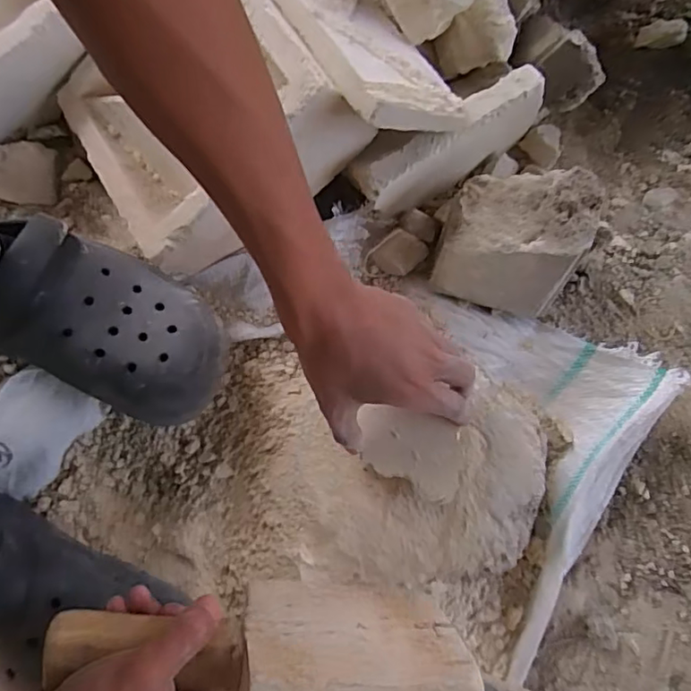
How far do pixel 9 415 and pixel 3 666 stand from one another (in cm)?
19.0

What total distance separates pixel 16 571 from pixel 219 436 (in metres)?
0.175

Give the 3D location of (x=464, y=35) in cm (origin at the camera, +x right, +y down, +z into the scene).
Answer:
(10.1, -26.1, 47.4)

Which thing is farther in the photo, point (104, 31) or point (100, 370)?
point (100, 370)

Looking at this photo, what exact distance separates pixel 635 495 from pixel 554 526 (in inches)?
3.13

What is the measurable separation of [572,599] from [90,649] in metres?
0.376

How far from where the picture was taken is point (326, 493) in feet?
1.467

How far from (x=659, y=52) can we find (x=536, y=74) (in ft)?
0.645

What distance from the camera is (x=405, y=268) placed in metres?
0.507

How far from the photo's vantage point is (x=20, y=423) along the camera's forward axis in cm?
47.8

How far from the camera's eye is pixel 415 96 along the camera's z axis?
0.412 m

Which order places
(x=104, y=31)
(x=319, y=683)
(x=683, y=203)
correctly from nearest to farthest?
(x=104, y=31)
(x=319, y=683)
(x=683, y=203)

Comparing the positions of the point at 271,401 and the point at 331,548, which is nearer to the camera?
the point at 331,548

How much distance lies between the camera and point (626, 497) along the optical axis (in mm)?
491

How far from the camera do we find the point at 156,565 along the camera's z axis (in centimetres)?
46.4

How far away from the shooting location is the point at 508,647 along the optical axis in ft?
1.523

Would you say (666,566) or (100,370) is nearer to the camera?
(100,370)

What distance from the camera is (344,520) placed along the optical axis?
0.444 metres

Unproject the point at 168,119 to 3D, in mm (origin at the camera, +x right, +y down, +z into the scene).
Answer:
(-79, -100, 251)

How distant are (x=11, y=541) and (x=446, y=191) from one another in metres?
0.462

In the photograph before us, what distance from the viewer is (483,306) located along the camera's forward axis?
0.507m

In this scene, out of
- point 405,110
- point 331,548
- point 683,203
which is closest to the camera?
point 405,110

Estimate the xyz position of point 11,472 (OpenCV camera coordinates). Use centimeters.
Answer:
(-28.8, 10.9, 48.5)
